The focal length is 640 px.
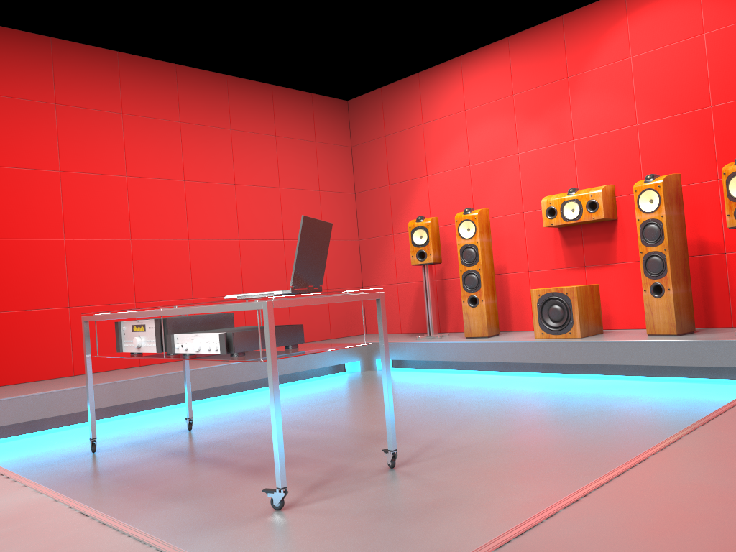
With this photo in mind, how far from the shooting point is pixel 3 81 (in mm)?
4453

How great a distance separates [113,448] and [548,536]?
2724 millimetres

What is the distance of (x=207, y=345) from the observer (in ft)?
7.81

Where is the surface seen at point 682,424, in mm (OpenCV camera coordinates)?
(1360, 642, 2757)

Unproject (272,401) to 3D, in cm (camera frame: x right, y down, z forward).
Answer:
(-31, 40, 205)

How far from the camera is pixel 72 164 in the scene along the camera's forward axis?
15.5ft

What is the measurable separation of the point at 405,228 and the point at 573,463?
4.17 m

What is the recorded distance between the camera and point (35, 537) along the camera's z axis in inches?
48.9

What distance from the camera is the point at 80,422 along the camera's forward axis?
160 inches

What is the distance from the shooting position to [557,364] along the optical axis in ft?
14.9

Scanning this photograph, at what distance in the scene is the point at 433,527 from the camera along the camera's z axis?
5.91ft

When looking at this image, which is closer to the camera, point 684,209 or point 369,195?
point 684,209

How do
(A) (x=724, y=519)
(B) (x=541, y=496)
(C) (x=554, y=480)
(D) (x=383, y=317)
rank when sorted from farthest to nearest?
(D) (x=383, y=317)
(C) (x=554, y=480)
(B) (x=541, y=496)
(A) (x=724, y=519)

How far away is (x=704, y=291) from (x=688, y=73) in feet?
4.95

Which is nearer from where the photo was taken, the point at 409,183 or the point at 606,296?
the point at 606,296

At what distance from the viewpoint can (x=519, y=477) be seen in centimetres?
219

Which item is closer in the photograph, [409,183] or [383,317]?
[383,317]

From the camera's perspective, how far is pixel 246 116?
231 inches

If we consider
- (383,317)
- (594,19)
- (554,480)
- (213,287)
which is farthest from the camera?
(213,287)

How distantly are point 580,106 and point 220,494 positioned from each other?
406cm

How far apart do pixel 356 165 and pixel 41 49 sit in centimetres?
313

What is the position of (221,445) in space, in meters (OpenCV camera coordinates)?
(-0.71, 0.82, 3.08)

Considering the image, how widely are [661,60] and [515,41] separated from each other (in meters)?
1.26
